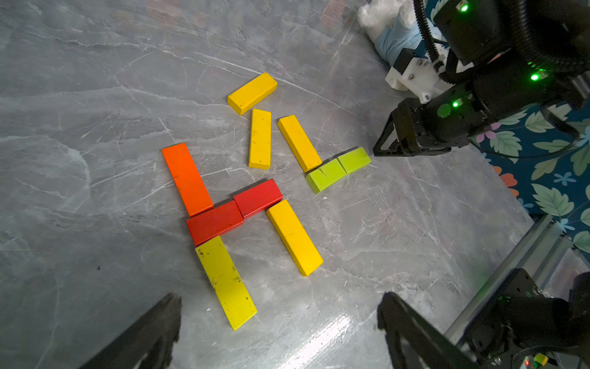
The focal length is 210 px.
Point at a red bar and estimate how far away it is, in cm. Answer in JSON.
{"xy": [257, 199], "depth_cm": 26.7}
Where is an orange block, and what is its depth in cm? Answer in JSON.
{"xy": [197, 201], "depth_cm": 24.4}
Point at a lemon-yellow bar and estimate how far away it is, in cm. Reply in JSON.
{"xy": [250, 94], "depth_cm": 33.1}
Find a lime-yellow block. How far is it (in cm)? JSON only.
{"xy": [234, 297], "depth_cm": 21.9}
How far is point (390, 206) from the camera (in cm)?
34.9
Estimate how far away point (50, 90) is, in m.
0.255
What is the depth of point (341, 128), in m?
0.384
